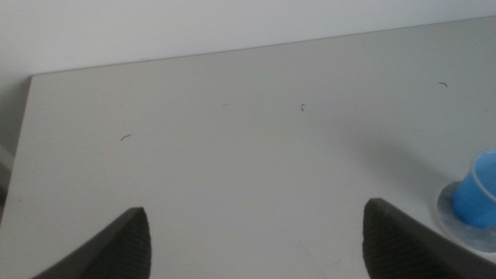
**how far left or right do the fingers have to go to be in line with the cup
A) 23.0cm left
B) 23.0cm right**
B) 23.0cm right

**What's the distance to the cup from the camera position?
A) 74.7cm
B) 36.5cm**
B) 36.5cm

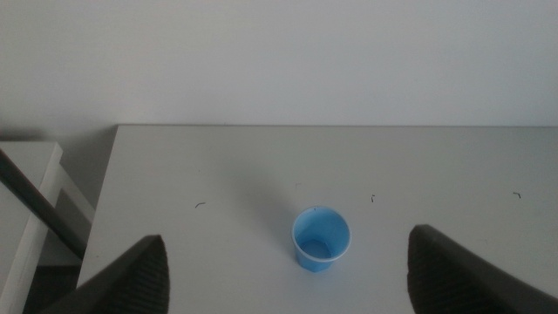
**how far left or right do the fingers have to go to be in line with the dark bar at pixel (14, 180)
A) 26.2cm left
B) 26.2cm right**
A) 26.2cm left

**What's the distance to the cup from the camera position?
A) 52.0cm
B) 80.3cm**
A) 52.0cm

